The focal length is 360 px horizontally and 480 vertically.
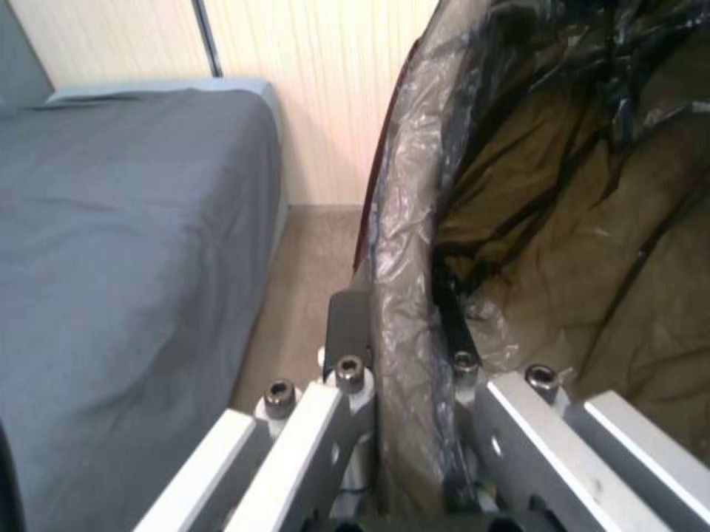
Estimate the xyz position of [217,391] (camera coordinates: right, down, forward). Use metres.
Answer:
(-0.189, 0.127, 0.505)

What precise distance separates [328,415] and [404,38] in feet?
2.509

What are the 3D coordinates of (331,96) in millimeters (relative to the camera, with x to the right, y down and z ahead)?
(-48, -297, 822)

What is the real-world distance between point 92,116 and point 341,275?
57.3 cm

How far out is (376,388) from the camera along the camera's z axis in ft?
0.318

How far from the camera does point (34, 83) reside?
851mm

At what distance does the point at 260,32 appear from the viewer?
2.501 ft

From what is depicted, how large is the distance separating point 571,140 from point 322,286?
2.166ft

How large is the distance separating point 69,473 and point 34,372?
9.2 centimetres

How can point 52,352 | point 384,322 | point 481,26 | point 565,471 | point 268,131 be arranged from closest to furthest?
point 565,471
point 384,322
point 481,26
point 52,352
point 268,131

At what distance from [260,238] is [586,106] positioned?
0.576 m

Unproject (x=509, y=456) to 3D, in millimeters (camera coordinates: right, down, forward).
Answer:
(35, 31, 81)

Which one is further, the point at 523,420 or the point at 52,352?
the point at 52,352

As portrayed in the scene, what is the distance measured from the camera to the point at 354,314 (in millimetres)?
122

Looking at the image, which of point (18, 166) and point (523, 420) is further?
point (18, 166)

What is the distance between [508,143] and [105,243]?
0.485 meters

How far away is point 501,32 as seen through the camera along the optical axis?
133mm

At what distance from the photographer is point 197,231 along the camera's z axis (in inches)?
19.39

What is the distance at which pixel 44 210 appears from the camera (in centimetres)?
52.6

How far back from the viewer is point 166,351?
410 mm

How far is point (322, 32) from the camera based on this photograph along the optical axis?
2.456 feet

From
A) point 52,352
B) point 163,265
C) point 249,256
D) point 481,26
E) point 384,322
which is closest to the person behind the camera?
point 384,322

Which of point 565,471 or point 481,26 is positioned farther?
point 481,26
